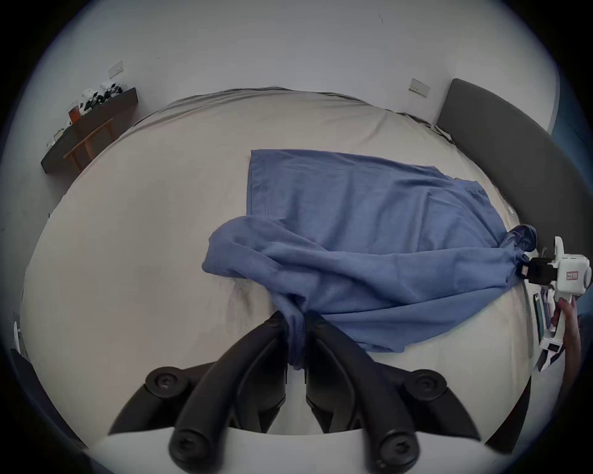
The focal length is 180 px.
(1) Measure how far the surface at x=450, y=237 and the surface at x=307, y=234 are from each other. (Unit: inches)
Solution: 9.3
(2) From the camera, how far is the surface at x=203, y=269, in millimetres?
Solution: 165
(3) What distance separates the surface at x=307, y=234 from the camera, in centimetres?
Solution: 19.6
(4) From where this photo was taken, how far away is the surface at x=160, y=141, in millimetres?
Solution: 346
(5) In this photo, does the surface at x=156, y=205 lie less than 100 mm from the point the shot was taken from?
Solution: no
